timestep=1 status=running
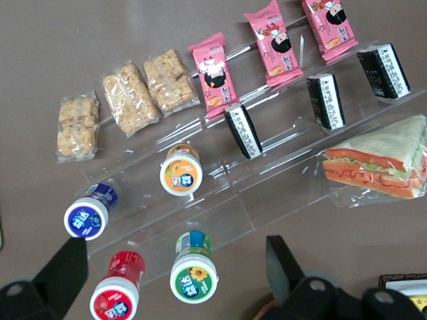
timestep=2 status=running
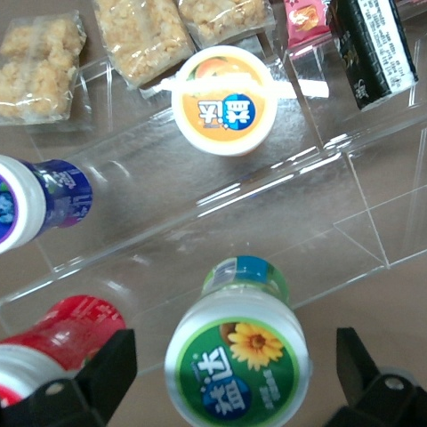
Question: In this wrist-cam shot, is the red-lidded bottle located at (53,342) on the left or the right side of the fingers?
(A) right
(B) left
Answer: B

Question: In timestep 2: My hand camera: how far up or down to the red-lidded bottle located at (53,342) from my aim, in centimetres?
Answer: down: 0.3 centimetres

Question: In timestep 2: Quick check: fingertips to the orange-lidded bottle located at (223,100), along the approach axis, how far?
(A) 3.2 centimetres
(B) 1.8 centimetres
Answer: A

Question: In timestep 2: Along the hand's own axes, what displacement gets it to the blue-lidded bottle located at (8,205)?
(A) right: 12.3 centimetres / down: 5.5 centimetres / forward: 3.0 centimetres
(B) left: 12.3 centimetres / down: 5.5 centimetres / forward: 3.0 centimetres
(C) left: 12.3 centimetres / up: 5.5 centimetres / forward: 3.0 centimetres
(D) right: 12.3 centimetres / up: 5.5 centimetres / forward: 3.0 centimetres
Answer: C

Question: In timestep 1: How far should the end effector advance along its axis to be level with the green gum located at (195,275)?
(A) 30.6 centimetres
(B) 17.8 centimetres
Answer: B

